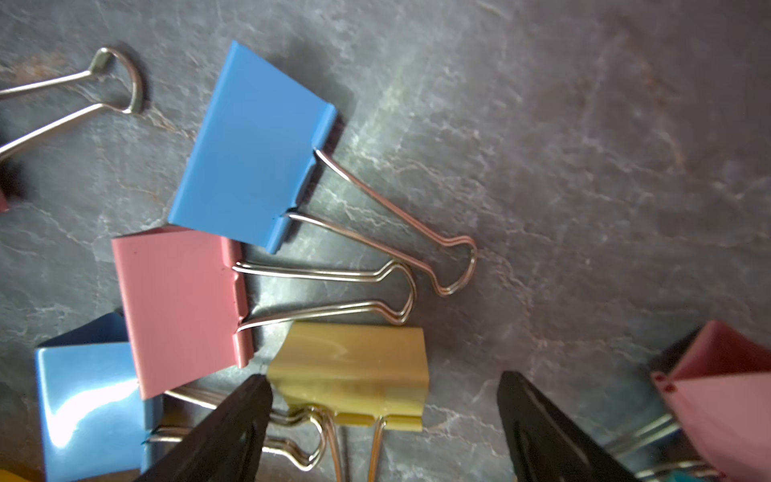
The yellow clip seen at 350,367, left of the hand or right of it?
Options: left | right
left

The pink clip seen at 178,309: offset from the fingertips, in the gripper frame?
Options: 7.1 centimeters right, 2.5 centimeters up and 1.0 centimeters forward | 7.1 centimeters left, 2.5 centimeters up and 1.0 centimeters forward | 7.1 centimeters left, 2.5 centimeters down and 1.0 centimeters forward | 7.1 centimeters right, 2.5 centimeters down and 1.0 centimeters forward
7.1 centimeters left, 2.5 centimeters up and 1.0 centimeters forward

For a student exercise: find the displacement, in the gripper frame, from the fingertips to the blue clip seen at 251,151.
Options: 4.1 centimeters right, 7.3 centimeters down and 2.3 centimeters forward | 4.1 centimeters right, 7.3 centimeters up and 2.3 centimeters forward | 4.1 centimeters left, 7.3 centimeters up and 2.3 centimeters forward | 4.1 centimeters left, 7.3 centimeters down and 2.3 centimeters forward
4.1 centimeters left, 7.3 centimeters up and 2.3 centimeters forward

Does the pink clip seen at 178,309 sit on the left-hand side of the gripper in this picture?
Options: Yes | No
Yes

